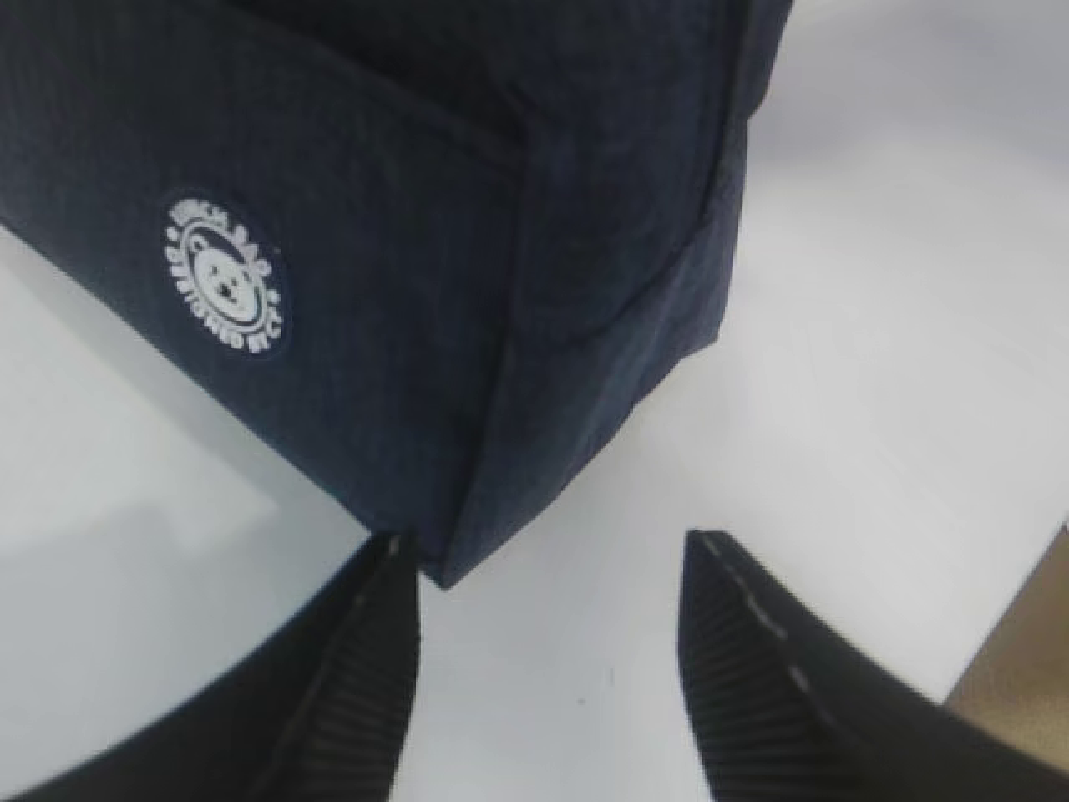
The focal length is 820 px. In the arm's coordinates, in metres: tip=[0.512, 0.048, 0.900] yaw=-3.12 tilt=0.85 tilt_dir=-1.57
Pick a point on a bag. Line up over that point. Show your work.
Bag: pixel (425, 233)
Going straight down, the gripper lands at: (529, 686)
Offset right in the picture ≈ -0.021 m
Offset up in the picture ≈ 0.054 m
Picture right, in the arm's axes = (cos(yaw), sin(yaw)) = (cos(-3.12), sin(-3.12)) = (-1.000, -0.022)
Picture up, in the arm's axes = (-sin(yaw), cos(yaw)) = (0.022, -1.000)
Move = offset right · picture right + offset up · picture up = -0.021 · (-1.000, -0.022) + 0.054 · (0.022, -1.000) = (0.022, -0.054) m
New position = tip + move = (0.512, 0.048) + (0.022, -0.054) = (0.534, -0.006) m
Length of the move = √(0.022² + (-0.054)²) = 0.058 m
Lined up to begin with (within 0.02 m)? 0.058 ≥ 0.02, so no
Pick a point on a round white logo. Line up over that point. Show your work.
Round white logo: pixel (227, 283)
Going straight down, the gripper lands at: (529, 686)
Offset right in the picture ≈ -0.068 m
Offset up in the picture ≈ 0.069 m
Picture right, in the arm's axes = (cos(yaw), sin(yaw)) = (cos(-3.12), sin(-3.12)) = (-1.000, -0.022)
Picture up, in the arm's axes = (-sin(yaw), cos(yaw)) = (0.022, -1.000)
Move = offset right · picture right + offset up · picture up = -0.068 · (-1.000, -0.022) + 0.069 · (0.022, -1.000) = (0.070, -0.068) m
New position = tip + move = (0.512, 0.048) + (0.070, -0.068) = (0.582, -0.020) m
Length of the move = √(0.070² + (-0.068)²) = 0.098 m
Lined up to begin with (within 0.02 m)? 0.098 ≥ 0.02, so no
